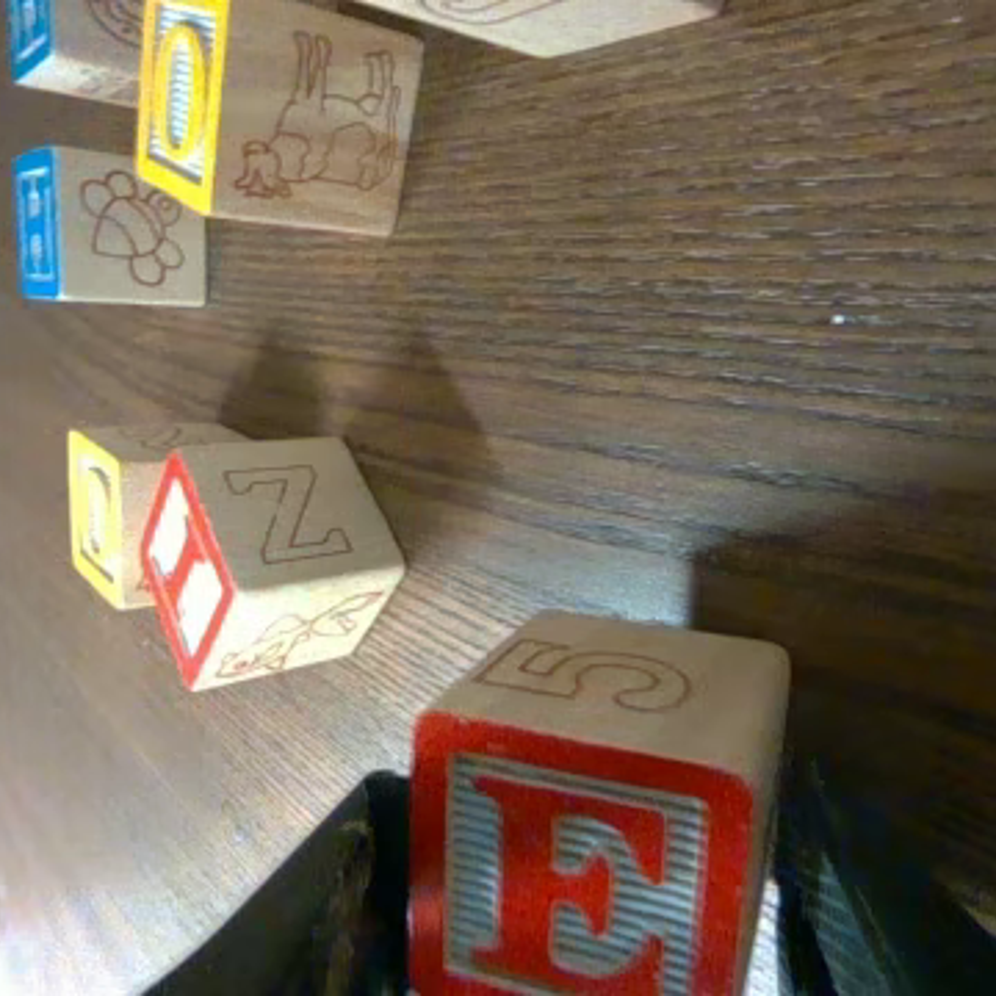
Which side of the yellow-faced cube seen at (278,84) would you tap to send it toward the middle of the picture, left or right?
left
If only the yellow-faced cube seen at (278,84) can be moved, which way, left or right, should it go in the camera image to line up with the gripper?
right
